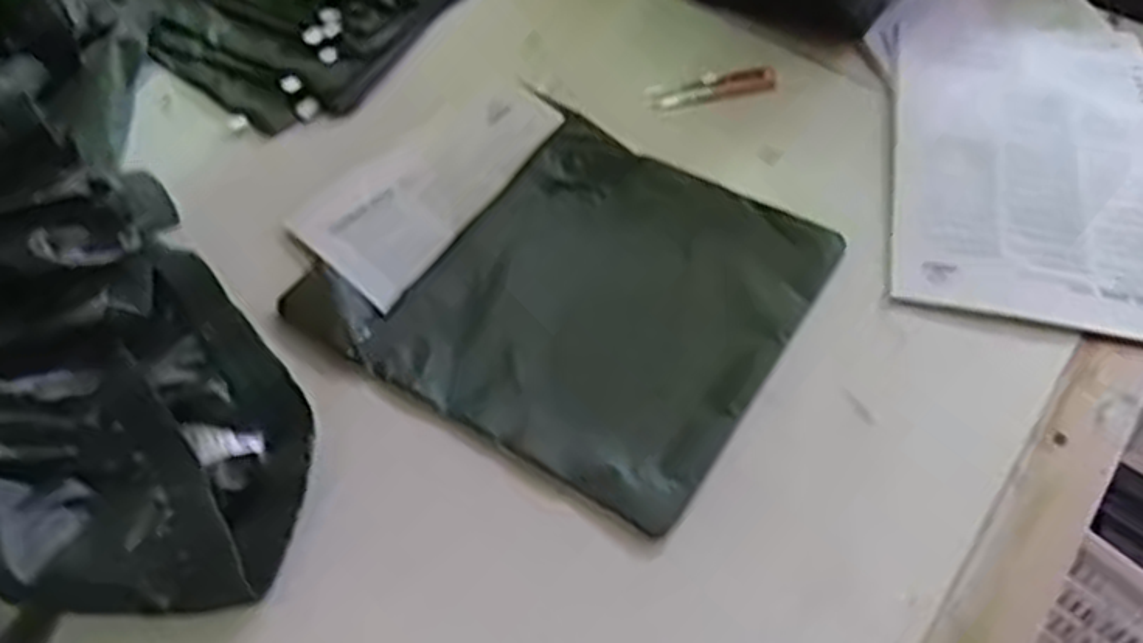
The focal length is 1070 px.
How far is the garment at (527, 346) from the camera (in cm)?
71.4
